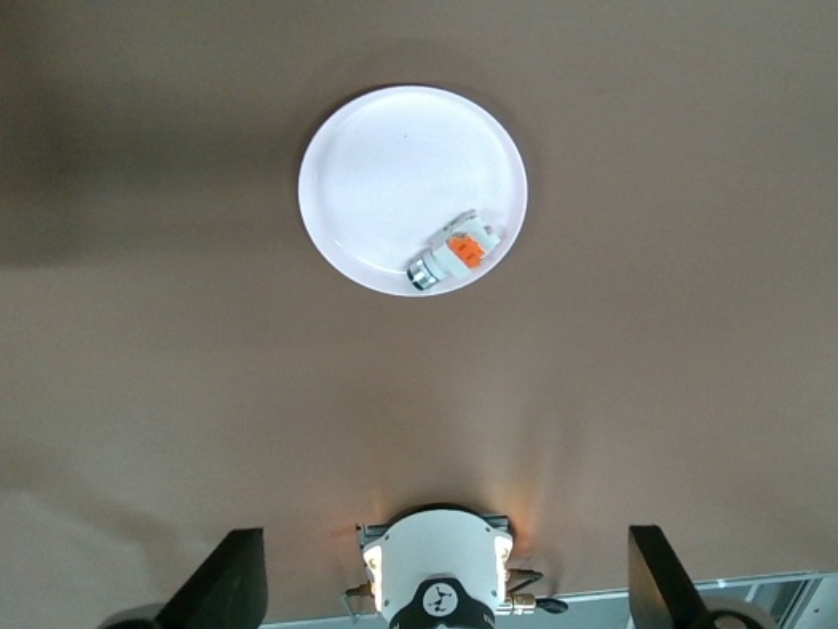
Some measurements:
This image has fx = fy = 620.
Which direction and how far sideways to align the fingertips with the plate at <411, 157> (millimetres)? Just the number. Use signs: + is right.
-47

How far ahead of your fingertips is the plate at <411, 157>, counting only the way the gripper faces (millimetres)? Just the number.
354

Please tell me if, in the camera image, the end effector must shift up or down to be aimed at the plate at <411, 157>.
up

